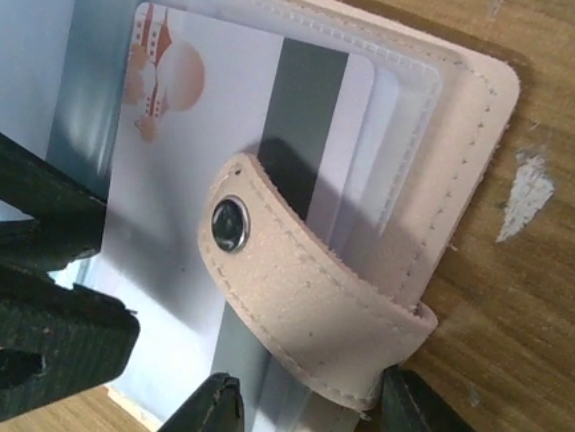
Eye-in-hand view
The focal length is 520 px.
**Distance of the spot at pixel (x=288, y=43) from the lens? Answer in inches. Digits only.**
3.4

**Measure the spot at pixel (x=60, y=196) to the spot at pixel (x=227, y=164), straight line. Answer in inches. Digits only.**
1.7

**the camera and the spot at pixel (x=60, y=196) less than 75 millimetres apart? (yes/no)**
no

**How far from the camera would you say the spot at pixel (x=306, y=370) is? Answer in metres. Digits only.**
0.089

